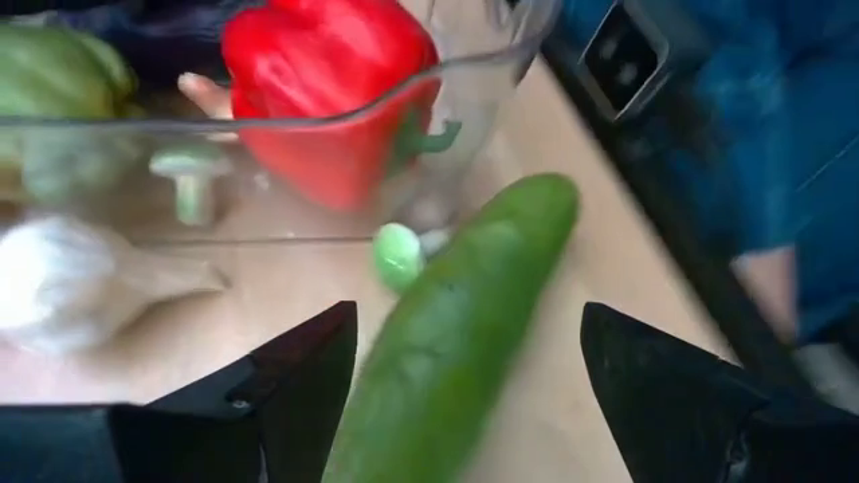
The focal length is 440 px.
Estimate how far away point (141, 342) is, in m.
0.17
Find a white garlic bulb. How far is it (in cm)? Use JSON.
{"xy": [82, 282], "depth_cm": 13.9}
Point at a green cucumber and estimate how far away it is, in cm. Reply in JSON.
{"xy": [446, 348], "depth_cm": 13.6}
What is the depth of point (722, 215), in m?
0.20
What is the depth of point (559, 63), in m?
0.25
